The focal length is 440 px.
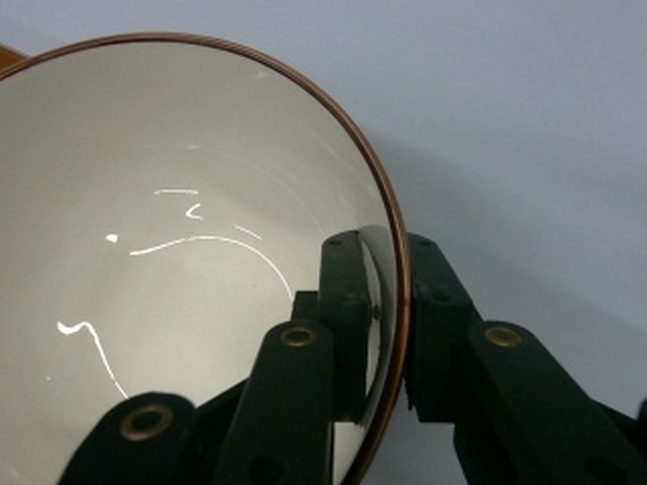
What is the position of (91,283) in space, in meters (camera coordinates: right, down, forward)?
(-0.074, 0.013, 0.142)

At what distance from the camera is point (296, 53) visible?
17.1cm

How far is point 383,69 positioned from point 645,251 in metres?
0.107

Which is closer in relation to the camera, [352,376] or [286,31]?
[352,376]

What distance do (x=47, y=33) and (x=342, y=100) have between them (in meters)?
0.139

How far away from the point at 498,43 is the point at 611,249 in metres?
0.084

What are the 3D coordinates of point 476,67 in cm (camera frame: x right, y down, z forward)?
(5.5, -6.3, 15.7)

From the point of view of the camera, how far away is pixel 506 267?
0.445 ft

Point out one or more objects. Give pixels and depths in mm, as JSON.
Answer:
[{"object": "bowl", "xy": [134, 263], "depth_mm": 143}]

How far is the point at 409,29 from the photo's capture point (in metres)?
0.166

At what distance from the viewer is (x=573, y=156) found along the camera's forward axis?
142 mm

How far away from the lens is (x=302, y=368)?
63 millimetres

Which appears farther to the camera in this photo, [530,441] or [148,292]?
[148,292]

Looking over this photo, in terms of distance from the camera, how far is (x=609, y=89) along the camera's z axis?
146mm

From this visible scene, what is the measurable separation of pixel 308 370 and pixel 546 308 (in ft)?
0.319

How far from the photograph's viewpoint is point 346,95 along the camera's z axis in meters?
0.162

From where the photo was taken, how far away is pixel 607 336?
0.125m
